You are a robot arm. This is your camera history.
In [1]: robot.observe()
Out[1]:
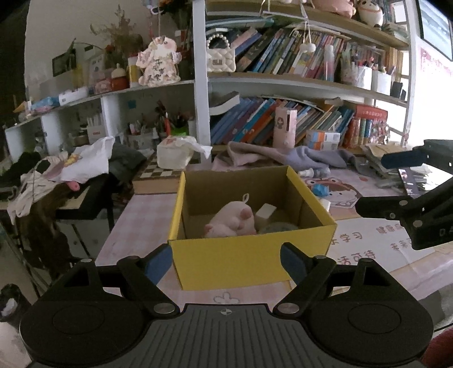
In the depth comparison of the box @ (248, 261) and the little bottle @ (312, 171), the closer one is the box.
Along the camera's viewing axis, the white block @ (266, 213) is 0.431 m out.
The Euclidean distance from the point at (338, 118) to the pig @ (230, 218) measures 0.726 m.
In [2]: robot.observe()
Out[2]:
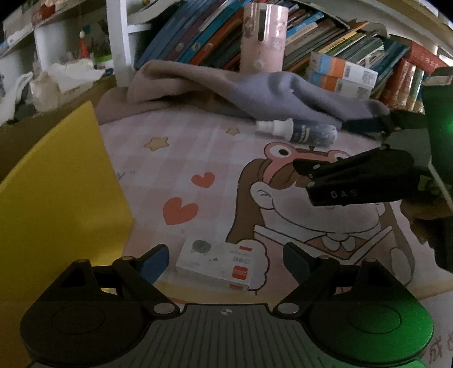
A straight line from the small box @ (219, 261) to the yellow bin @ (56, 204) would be 0.114 m long.
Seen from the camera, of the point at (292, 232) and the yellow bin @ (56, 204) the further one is the point at (292, 232).
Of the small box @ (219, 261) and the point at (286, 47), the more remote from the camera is the point at (286, 47).
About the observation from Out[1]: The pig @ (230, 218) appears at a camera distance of 0.379 m.
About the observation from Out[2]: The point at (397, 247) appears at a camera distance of 0.168 m.
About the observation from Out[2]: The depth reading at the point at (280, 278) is 0.152 m.
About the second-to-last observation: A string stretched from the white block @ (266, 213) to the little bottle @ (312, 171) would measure 0.319 m.
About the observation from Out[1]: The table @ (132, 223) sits 0.468 m from the camera.
